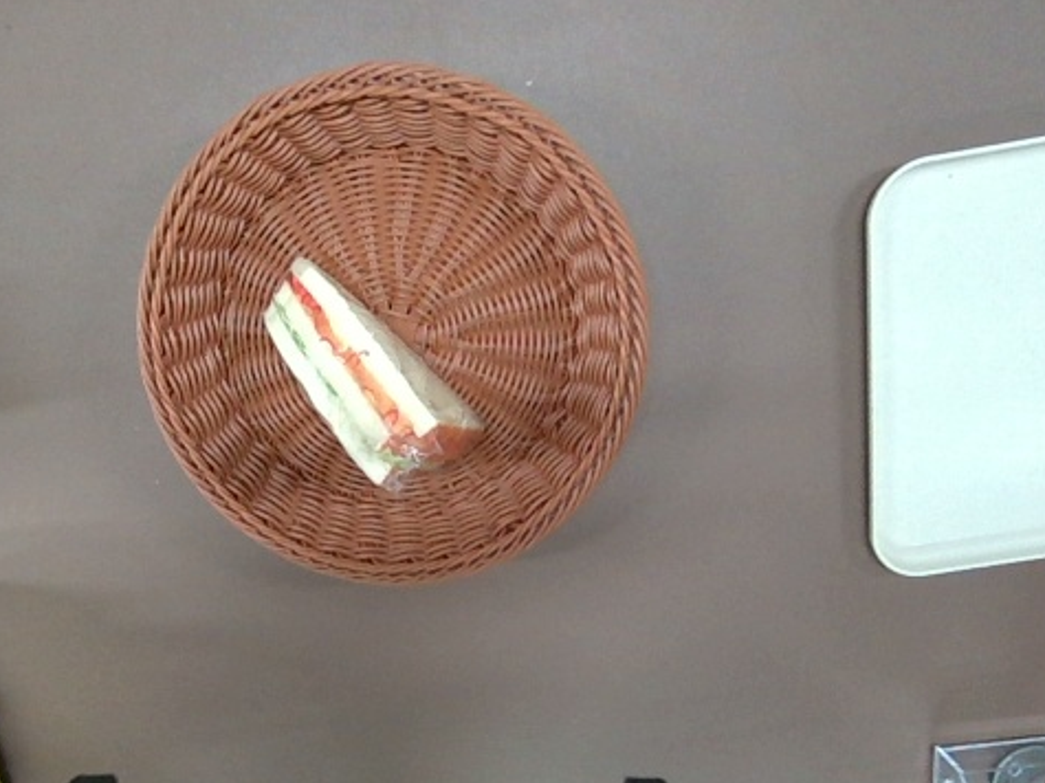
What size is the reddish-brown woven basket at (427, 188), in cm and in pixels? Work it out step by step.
Physical span ≈ 28.9 cm
Opposite edges: (392, 64), (392, 581)
Span in the image = 581 - 64 = 517 px
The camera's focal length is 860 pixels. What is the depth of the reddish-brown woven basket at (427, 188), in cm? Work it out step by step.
Depth = focal length × physical span / span in the image = 860 × 28.9 / 517 = 48.1 cm
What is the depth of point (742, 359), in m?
0.540
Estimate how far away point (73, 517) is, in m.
0.586
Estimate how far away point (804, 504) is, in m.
0.569
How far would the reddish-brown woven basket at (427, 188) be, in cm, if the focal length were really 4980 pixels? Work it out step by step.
Depth = focal length × physical span / span in the image = 4980 × 28.9 / 517 = 278.4 cm
